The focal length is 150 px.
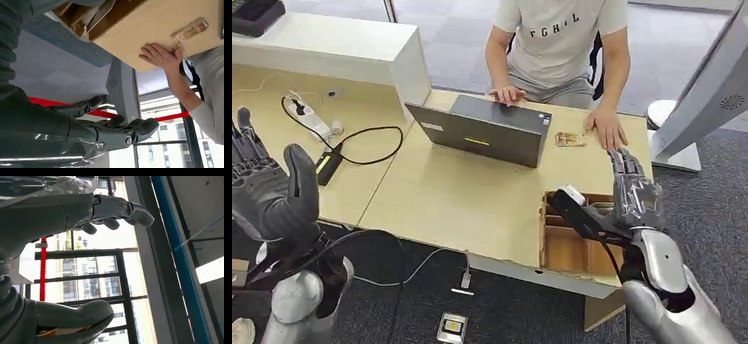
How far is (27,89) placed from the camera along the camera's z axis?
2.85 m

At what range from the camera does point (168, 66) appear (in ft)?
1.92

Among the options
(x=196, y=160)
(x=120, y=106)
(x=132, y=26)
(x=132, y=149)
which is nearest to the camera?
(x=132, y=26)

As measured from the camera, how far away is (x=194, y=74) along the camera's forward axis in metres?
1.10

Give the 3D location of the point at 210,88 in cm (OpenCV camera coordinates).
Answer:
(53.4, 2.4, 79.6)

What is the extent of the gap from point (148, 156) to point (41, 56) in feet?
10.87

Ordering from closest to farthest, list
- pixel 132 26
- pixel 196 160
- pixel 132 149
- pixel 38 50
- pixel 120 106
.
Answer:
pixel 132 26
pixel 120 106
pixel 38 50
pixel 196 160
pixel 132 149

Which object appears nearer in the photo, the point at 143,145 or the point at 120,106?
the point at 120,106

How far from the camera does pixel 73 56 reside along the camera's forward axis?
6.247 feet

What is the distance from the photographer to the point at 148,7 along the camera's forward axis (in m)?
0.37

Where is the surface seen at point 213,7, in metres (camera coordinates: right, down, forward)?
(0.261, -0.198, 0.378)

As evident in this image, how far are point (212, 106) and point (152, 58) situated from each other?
495mm

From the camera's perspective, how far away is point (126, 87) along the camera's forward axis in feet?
4.71

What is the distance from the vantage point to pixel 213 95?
767mm

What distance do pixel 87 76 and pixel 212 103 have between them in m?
1.96

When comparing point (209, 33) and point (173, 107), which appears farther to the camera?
point (173, 107)

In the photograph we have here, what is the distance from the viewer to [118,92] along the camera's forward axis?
138.7 cm

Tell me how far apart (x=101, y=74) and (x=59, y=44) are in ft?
3.03

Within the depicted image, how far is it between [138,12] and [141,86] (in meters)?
2.75

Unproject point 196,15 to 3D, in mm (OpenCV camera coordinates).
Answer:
(231, -186, 401)

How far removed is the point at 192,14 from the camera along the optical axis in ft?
1.30

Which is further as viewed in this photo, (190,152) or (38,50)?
(190,152)

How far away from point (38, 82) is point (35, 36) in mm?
1213
